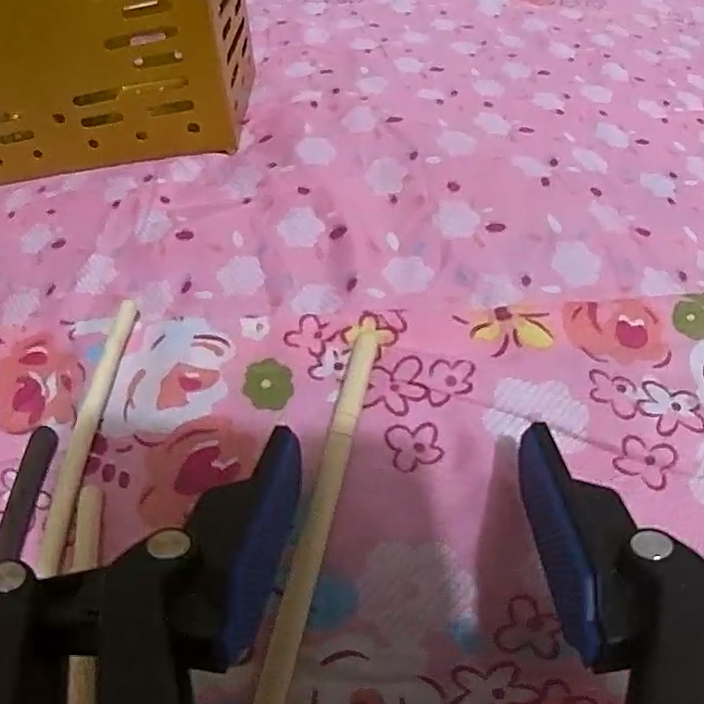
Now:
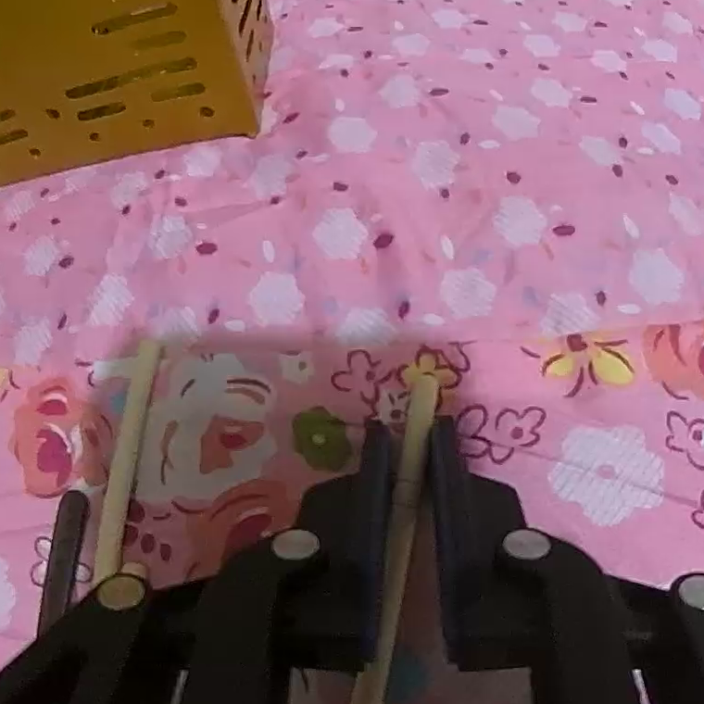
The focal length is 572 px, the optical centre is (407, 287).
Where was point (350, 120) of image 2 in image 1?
[315, 140]
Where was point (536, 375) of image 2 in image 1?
[466, 337]
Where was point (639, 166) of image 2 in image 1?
[566, 180]
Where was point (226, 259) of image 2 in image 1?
[200, 244]
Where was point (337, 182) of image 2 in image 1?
[301, 186]
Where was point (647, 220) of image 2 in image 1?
[569, 220]
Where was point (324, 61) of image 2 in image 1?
[297, 95]
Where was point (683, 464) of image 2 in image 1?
[606, 413]
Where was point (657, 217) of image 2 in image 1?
[579, 217]
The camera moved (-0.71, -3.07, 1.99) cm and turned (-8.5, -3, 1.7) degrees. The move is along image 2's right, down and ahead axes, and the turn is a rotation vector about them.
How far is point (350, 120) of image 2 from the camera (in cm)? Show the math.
In image 1: (315, 140)
Lens distortion: small
Without the rotation = (315, 140) rotated by (8.5, 3, -1.7) degrees = (336, 49)
Shift in y = 49 - 120 = -71 px
Pixels from centre = 49 - 287 = -238 px
Depth = (focal length × move down - pixels from centre × move ahead) / shift = (572 × (-3.07) - (-238) × 1.99) / (-71) = (-1756.04 - (-473.62)) / (-71) = -1282.42 / (-71) = 18.1 cm
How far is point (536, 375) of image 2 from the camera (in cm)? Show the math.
In image 1: (466, 337)
Lens distortion: small
Without the rotation = (466, 337) rotated by (8.5, 3, -1.7) degrees = (497, 250)
Shift in y = 250 - 375 = -125 px
Pixels from centre = 250 - 287 = -37 px
Depth = (focal length × move down - pixels from centre × move ahead) / shift = (572 × (-3.07) - (-37) × 1.99) / (-125) = (-1756.04 - (-73.63)) / (-125) = -1682.41 / (-125) = 13.5 cm
